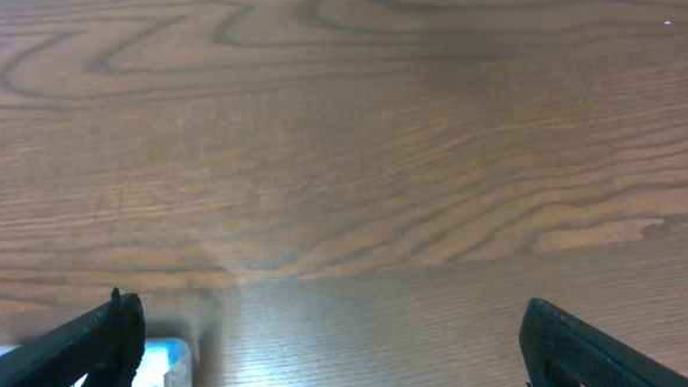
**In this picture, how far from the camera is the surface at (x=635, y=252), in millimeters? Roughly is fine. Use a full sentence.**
From the look of it, the surface at (x=635, y=252) is 356 millimetres from the camera.

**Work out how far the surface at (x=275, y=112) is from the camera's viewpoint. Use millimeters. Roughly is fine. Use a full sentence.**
The distance between the lens and the surface at (x=275, y=112) is 380 millimetres.

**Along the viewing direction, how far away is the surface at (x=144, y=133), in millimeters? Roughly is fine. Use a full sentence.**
The range from the camera to the surface at (x=144, y=133) is 381 millimetres.

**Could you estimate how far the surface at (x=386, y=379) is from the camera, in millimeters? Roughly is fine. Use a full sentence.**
The camera sees the surface at (x=386, y=379) at a depth of 349 millimetres.

